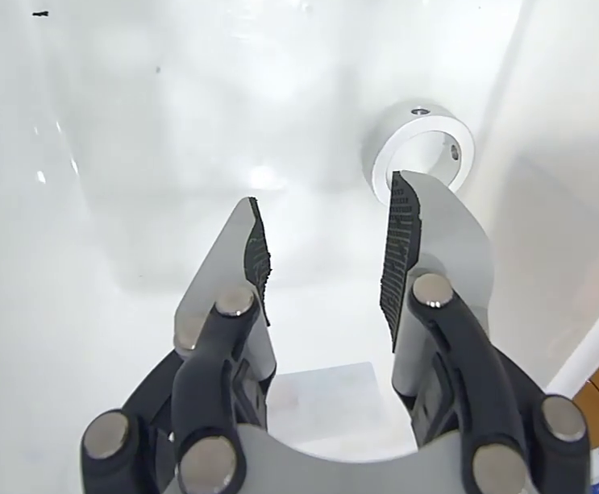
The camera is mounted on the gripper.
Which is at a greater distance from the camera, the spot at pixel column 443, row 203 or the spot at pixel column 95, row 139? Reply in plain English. Of the spot at pixel column 443, row 203 and the spot at pixel column 95, row 139, the camera is farther from the spot at pixel column 95, row 139.
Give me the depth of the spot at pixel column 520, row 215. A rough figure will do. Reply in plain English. The distance from the camera to the spot at pixel column 520, row 215 is 18 cm.
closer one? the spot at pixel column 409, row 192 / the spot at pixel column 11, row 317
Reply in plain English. Looking at the spot at pixel column 409, row 192 and the spot at pixel column 11, row 317, the camera sits closer to the spot at pixel column 409, row 192.
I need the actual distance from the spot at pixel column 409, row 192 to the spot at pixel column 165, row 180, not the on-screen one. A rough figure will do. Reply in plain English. Between the spot at pixel column 409, row 192 and the spot at pixel column 165, row 180, the distance is 11 cm.
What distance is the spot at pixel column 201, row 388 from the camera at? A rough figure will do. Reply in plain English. The distance from the camera to the spot at pixel column 201, row 388 is 7 cm.
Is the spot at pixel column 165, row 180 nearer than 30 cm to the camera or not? yes
